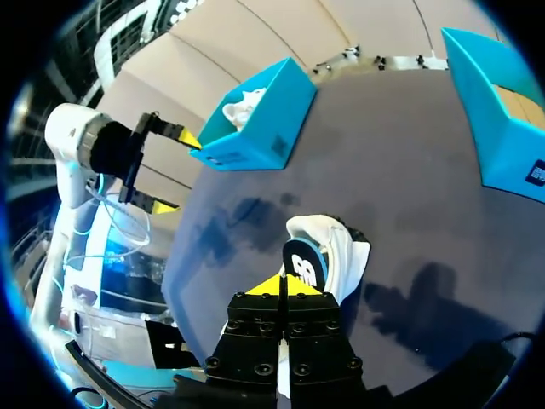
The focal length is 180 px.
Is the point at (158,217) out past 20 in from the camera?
Yes
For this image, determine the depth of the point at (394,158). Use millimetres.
Approximately 253 mm
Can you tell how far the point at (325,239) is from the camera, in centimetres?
Approximately 18.1 cm
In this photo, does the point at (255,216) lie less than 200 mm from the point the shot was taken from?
No
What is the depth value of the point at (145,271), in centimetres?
Approximately 150.8 cm
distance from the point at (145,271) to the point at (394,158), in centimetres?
Approximately 231.9 cm
